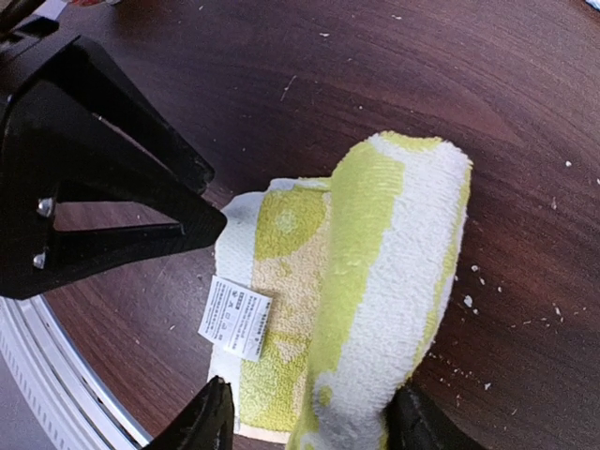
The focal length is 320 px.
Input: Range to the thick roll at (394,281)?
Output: 8.6 cm
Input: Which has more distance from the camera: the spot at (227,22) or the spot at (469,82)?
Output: the spot at (227,22)
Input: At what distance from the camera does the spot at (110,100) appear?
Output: 9.2 cm
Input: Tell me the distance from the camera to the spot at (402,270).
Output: 8.6 cm
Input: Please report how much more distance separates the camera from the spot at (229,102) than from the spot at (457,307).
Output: 5.3 cm
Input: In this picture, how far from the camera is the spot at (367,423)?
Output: 8.0 cm
